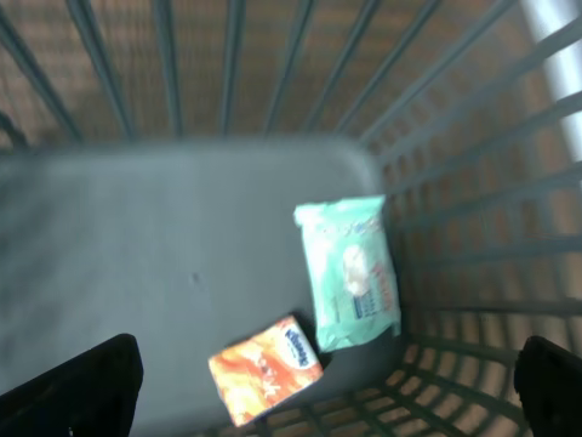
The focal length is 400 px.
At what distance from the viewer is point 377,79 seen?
0.283 metres

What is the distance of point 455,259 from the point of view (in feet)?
0.944

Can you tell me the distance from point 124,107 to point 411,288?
0.876 ft

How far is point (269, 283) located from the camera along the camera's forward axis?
34.0 cm

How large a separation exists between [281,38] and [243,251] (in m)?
0.177

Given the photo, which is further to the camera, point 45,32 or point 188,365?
point 188,365

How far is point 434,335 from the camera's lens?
0.313 metres

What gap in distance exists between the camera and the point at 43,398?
7.0cm

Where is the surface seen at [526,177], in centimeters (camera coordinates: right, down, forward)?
(14.2, -2.5, 22.5)

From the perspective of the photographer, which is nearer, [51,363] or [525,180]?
[525,180]

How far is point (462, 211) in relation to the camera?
0.276 metres

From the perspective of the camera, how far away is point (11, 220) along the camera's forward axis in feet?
1.019

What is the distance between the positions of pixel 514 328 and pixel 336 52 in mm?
212

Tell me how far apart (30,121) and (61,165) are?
0.049 metres

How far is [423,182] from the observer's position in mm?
312

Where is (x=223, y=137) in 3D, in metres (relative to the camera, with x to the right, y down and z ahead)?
(-0.057, -0.069, 0.345)

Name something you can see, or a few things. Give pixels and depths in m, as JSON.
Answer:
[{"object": "mint green packet", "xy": [348, 273], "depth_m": 0.336}, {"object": "orange tissue pack", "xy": [266, 369], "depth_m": 0.307}]

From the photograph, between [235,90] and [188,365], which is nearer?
[235,90]
